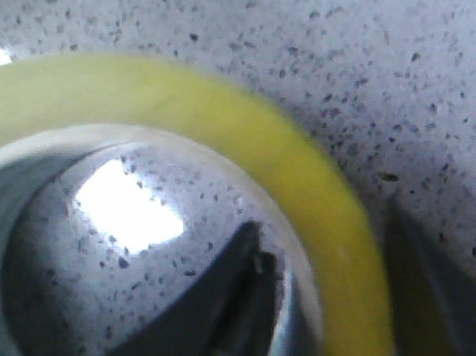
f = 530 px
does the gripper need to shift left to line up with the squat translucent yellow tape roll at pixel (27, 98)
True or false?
true

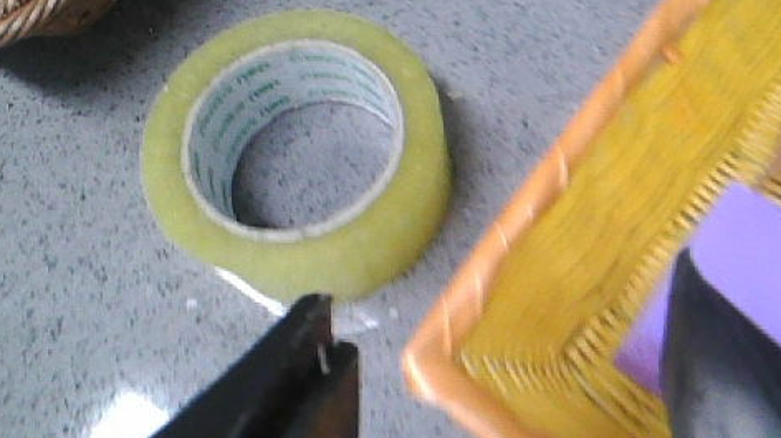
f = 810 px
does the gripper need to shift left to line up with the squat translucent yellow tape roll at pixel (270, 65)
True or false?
true

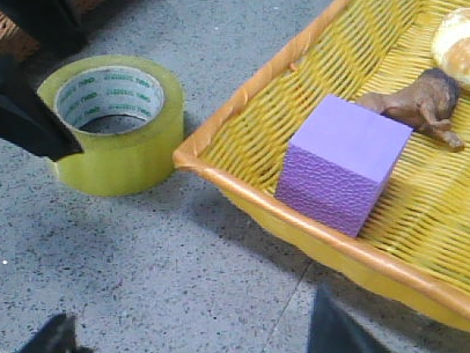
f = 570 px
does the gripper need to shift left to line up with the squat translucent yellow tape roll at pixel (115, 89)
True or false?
true

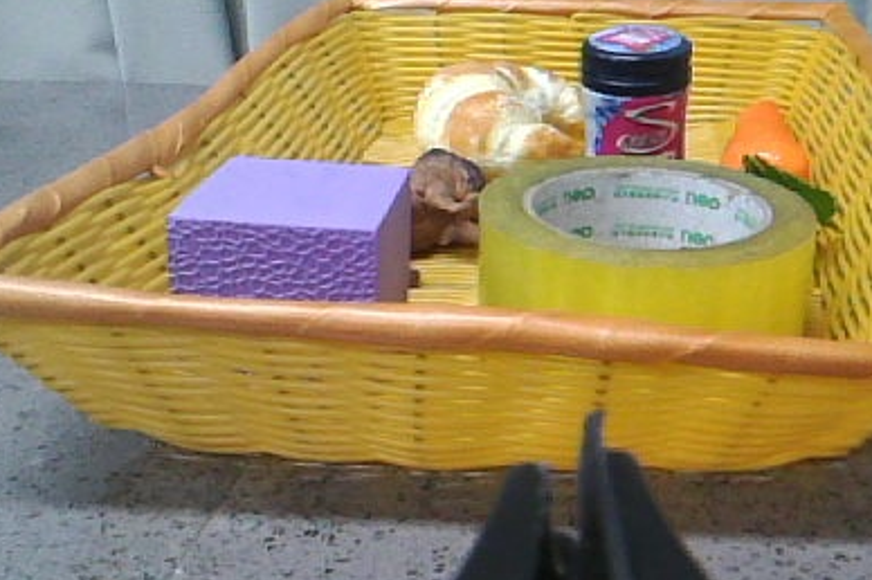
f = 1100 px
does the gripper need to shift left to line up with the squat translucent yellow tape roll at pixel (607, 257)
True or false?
false

